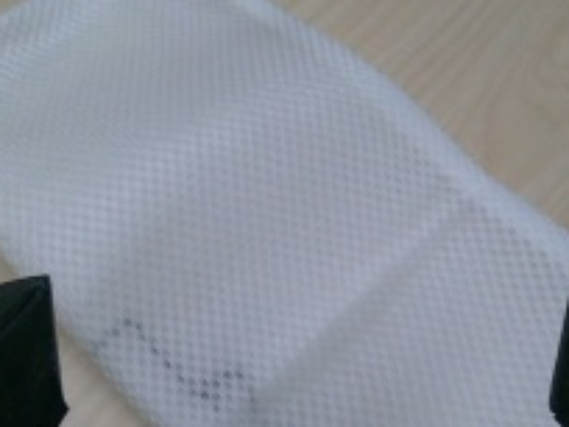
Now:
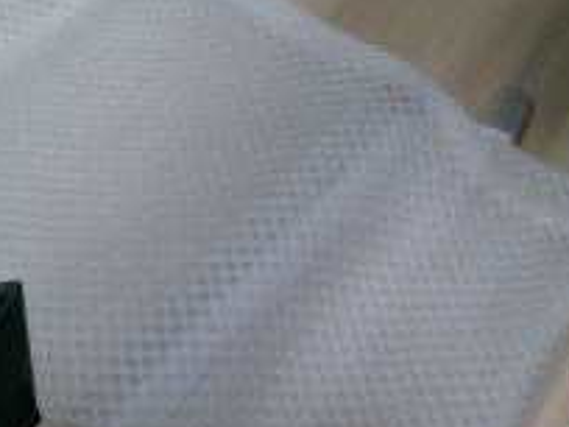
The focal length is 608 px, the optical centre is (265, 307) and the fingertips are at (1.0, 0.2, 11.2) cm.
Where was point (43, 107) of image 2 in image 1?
[368, 355]
